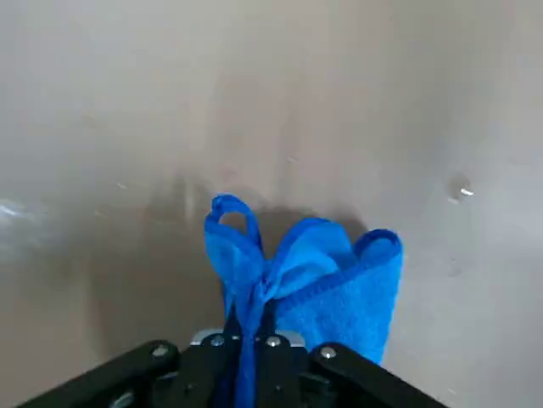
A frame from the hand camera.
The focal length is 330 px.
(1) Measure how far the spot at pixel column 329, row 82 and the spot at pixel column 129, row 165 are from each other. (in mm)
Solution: Somewhere around 116 mm.
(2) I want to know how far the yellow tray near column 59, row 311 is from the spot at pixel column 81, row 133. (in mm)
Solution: I'd need a view that shows the yellow tray, and this one doesn't.
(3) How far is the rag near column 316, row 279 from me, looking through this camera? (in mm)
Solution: I'd say 155 mm.
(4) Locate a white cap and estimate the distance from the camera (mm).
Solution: There isn't a white cap in this view.
